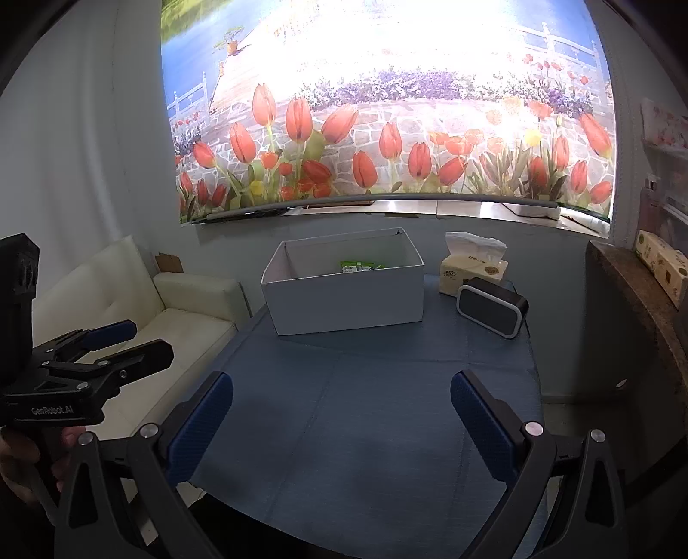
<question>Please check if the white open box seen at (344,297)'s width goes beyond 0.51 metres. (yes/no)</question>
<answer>no</answer>
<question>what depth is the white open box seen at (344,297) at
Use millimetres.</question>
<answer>Approximately 458 millimetres.</answer>
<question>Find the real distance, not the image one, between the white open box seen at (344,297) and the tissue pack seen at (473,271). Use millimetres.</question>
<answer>I'd say 261 millimetres.</answer>
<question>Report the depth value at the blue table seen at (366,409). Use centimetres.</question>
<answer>Its depth is about 34.6 centimetres.</answer>
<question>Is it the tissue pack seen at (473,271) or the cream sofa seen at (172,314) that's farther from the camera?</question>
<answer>The cream sofa lies farther out.</answer>
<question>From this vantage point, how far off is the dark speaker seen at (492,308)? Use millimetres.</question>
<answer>It's about 412 millimetres away.</answer>
